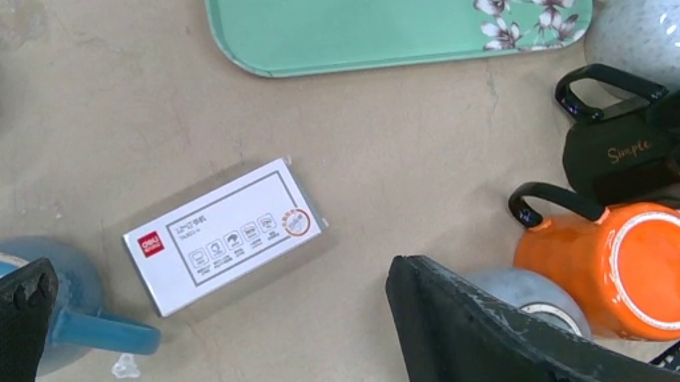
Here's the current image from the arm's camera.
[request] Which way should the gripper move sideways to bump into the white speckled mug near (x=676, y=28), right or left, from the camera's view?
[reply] Right.
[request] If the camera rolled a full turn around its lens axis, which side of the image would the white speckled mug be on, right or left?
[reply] Right.
